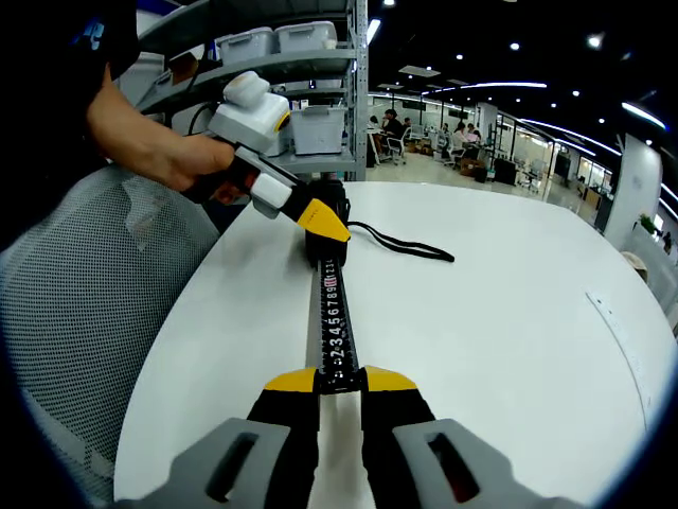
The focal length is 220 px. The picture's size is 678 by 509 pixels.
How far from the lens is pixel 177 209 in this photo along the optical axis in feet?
0.84

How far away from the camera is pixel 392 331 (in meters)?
0.18

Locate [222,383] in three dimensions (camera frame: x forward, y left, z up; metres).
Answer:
(0.136, 0.093, -0.093)

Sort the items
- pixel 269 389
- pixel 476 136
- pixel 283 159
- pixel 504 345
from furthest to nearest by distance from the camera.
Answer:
pixel 476 136, pixel 283 159, pixel 504 345, pixel 269 389

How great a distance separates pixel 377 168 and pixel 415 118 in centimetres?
282.8

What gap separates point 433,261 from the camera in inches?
10.40

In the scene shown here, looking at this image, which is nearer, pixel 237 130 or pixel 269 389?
pixel 269 389

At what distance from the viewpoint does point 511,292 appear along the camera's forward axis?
0.21 m

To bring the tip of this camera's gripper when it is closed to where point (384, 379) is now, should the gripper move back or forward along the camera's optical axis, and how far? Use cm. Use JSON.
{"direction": "back", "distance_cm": 3.9}

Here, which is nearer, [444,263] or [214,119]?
[214,119]

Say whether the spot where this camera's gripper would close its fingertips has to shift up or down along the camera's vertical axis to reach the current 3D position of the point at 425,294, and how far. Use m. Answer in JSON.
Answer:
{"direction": "up", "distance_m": 0.029}

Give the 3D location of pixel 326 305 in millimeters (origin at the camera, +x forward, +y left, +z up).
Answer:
(161, 12, -32)

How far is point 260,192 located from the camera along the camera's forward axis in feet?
0.63

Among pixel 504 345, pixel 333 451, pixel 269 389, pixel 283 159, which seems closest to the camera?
pixel 269 389

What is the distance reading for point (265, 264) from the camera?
0.853 ft

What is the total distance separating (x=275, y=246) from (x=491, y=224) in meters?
0.39

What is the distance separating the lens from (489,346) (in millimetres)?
159

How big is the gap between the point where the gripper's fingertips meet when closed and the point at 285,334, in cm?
7.6

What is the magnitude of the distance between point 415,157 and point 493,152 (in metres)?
1.97

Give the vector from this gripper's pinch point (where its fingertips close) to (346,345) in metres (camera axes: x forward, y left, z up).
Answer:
(0.004, 0.002, 0.012)

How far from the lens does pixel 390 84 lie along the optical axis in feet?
15.52

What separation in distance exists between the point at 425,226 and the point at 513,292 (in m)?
0.18

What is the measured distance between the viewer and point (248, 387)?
5.37 inches

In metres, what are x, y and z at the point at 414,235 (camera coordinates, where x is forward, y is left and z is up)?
(0.316, -0.105, 0.039)

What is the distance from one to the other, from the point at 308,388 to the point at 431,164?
5294 mm

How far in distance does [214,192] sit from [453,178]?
4.36m
